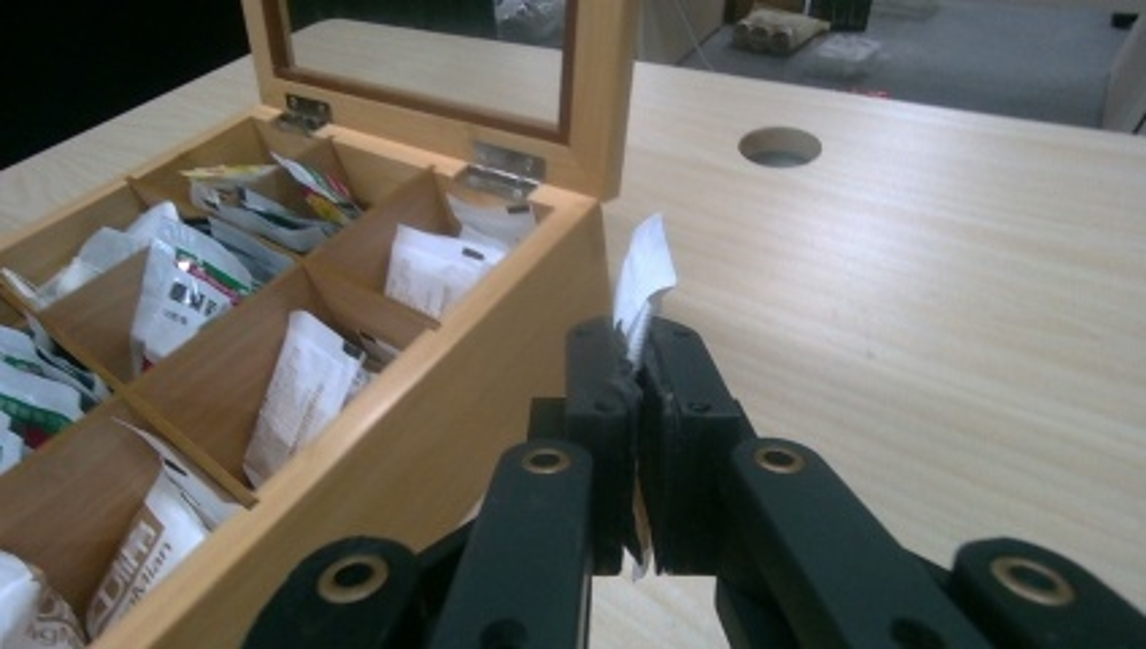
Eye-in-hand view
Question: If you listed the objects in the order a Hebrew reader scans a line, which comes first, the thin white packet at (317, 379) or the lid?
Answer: the lid

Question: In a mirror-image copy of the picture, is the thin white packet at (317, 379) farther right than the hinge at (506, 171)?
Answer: yes

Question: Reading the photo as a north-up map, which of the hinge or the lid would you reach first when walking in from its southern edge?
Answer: the hinge

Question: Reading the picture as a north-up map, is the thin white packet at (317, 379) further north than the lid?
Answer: no

